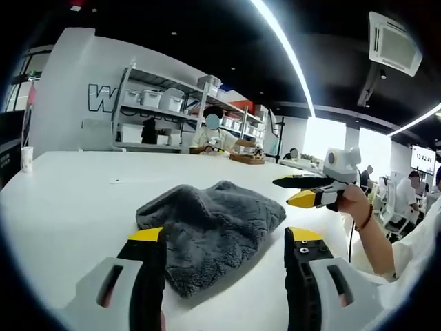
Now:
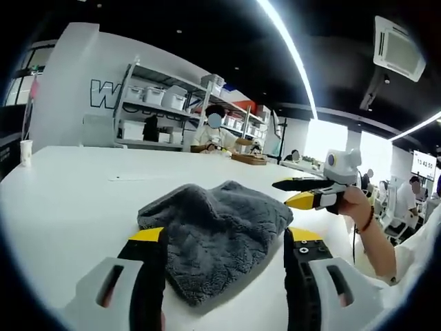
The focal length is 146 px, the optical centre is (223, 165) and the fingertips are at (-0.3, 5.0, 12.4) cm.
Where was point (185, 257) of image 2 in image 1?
[177, 252]
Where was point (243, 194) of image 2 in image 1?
[236, 193]
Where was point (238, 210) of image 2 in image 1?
[231, 209]
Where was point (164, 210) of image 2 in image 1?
[159, 209]
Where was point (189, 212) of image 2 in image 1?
[183, 211]
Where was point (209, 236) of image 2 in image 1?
[202, 233]
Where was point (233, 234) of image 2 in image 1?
[224, 231]
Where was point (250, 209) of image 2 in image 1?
[242, 207]
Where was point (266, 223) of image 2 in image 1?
[256, 220]
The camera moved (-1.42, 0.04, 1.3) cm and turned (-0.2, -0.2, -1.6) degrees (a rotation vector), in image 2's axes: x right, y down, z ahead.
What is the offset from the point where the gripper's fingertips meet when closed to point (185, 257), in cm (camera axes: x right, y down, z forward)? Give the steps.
Same point in image 1: (177, 252)
Lens distortion: too large to triangulate
Depth ≈ 13.1 cm
Right of the camera ≈ -4.1 cm
Down from the camera ≈ 10.0 cm
From the fingertips = (right, down, depth) − fingertips = (-4.1, 10.0, 13.1) − (-0.3, 5.0, 12.4) = (-3.8, 5.0, 0.7) cm
Between the fingers? no
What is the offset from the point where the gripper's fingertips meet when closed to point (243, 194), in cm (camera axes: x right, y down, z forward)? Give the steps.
Same point in image 1: (236, 193)
Lens distortion: small
Corrected for the turn = (236, 193) rotated by (0.2, 0.2, 1.6) degrees = (236, 193)
Disparity in x = 236 − 243 = -7 px, too small to triangulate
Depth ≈ 29.9 cm
Right of the camera ≈ 4.3 cm
Down from the camera ≈ 6.0 cm
From the fingertips = (right, down, depth) − fingertips = (4.3, 6.0, 29.9) − (-0.3, 5.0, 12.4) = (4.6, 1.0, 17.5) cm
Between the fingers? no
